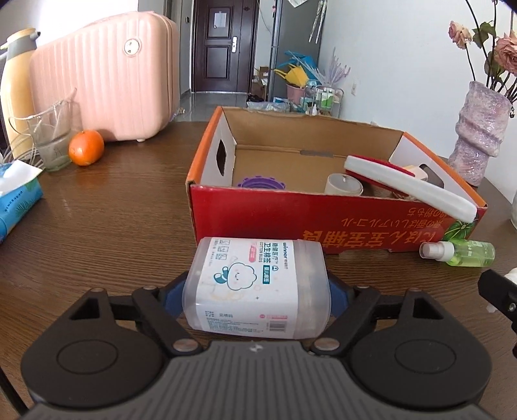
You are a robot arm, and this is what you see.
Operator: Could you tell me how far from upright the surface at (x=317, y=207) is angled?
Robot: Approximately 3°.
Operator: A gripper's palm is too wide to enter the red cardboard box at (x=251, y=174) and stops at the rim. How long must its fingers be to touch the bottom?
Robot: Approximately 7.0 cm.
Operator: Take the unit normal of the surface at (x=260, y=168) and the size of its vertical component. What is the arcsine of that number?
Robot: Approximately 88°.
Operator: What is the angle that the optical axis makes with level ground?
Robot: Approximately 38°.
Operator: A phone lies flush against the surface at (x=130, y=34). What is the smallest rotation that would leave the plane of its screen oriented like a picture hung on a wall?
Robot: Approximately 1°.
